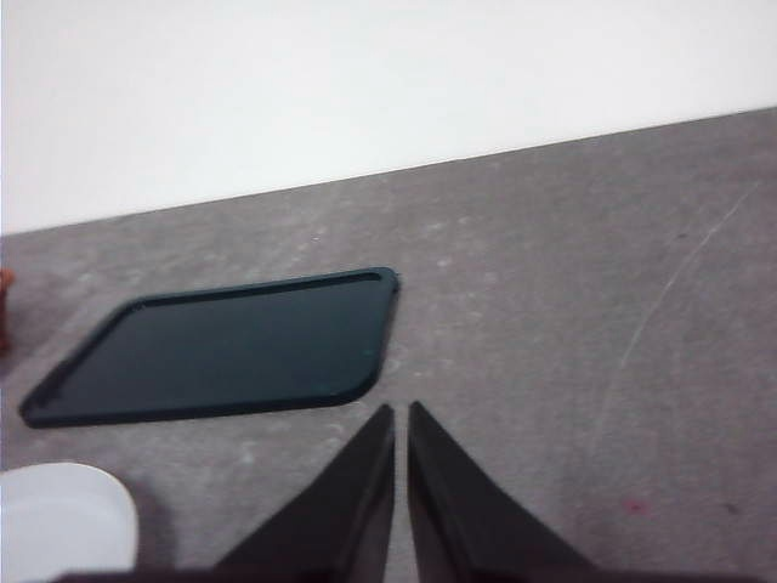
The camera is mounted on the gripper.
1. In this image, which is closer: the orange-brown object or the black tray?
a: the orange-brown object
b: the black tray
b
